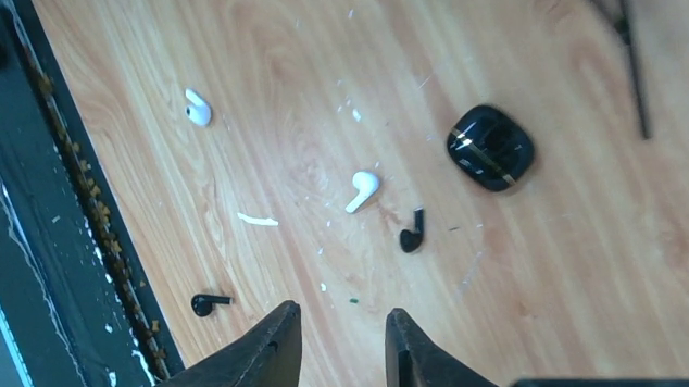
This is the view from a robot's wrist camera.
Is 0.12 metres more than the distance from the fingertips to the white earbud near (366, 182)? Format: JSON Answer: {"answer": false}
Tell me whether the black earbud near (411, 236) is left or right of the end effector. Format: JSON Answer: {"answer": "right"}
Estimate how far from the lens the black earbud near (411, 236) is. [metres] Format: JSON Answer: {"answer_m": 0.322}
